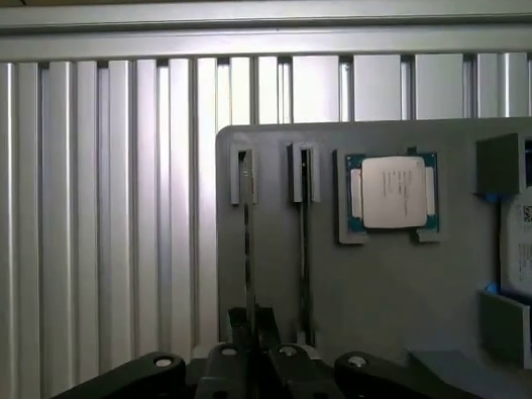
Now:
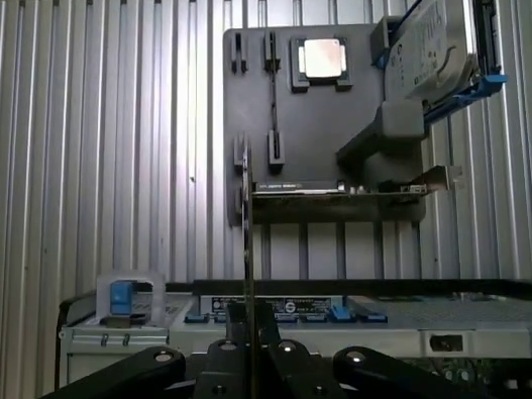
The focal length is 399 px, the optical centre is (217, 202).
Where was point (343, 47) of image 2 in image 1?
[431, 173]
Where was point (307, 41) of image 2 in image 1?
[367, 162]
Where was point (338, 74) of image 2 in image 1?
[421, 223]
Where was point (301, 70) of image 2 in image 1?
[354, 213]
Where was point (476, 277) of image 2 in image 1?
out of view
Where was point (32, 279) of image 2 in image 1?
out of view
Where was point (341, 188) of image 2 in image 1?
out of view
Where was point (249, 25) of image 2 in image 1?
[262, 115]
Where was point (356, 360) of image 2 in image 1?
on the gripper
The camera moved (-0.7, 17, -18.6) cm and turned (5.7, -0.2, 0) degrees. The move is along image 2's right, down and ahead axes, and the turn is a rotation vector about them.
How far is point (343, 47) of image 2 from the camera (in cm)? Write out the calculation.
Match in image 1: (431, 173)
Lens distortion: small
With the camera's turn undone = (431, 173) rotated by (-5.7, 0.2, 0) degrees = (432, 213)
Disparity in y = 213 − 47 = 166 px
Pixels from centre = 213 − 202 = 11 px
Depth = (focal length × move down − pixels from centre × move ahead) / disparity = (399 × 17 − 11 × (-18.6)) / 166 = (6783 − (-204.6)) / 166 = 6987.6 / 166 = 42.1 cm
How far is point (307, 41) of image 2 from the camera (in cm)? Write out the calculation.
Match in image 1: (367, 162)
Lens distortion: small
With the camera's turn undone = (367, 162) rotated by (-5.7, 0.2, 0) degrees = (368, 202)
Disparity in y = 202 − 41 = 161 px
Pixels from centre = 202 − 202 = 0 px
Depth = (focal length × move down − pixels from centre × move ahead) / disparity = (399 × 17 − 0 × (-18.6)) / 161 = (6783 − 0) / 161 = 6783 / 161 = 42.1 cm
